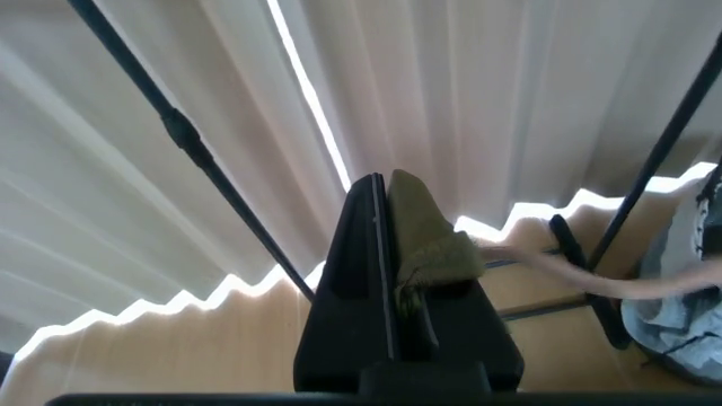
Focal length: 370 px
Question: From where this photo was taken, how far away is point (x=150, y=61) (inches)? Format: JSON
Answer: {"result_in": 22.7}

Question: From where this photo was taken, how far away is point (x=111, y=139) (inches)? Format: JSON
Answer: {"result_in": 27.5}

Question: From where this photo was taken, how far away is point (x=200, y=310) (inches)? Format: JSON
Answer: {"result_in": 51.7}

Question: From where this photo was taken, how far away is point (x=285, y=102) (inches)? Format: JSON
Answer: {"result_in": 26.5}

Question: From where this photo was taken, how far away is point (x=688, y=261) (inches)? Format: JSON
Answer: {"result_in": 23.0}

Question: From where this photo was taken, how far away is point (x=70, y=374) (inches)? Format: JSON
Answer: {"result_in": 50.7}

